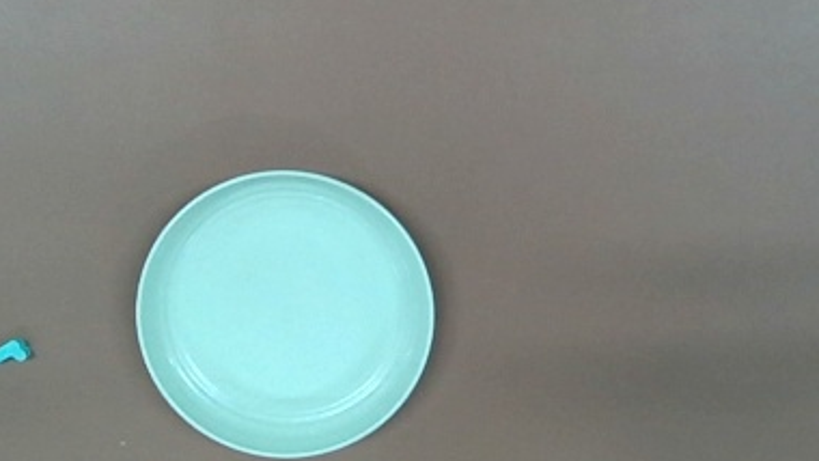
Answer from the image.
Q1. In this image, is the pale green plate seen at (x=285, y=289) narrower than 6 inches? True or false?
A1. False.

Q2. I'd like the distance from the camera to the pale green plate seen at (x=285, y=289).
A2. ~22.5 inches.

